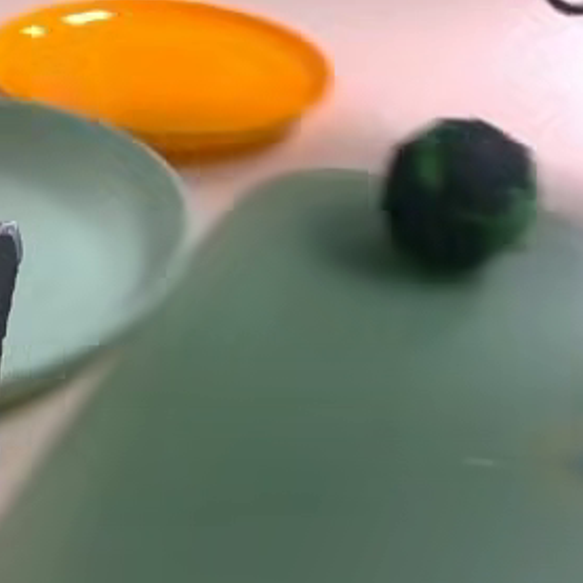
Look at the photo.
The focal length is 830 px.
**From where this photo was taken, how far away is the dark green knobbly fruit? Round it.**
31 cm.

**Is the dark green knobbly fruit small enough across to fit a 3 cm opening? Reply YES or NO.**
NO.

